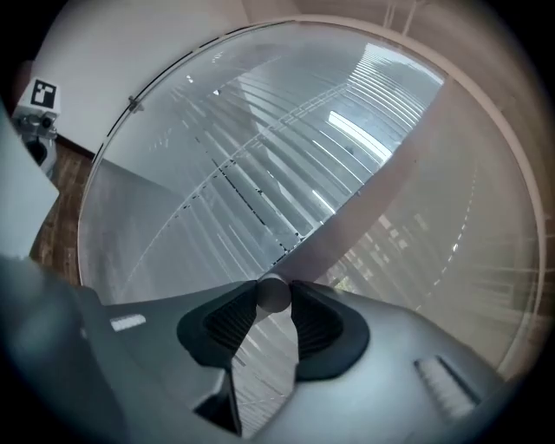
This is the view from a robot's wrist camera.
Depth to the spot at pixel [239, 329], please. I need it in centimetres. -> The spot at pixel [239, 329] sits about 7.4 cm away.
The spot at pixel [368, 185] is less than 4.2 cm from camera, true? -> No.
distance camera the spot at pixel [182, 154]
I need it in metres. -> It's 0.207 m away.
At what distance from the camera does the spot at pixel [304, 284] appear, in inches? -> Depth: 3.3 in.
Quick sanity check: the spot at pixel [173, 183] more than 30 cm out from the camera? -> No.
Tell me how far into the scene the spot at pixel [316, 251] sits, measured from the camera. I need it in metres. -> I'd say 0.099 m.
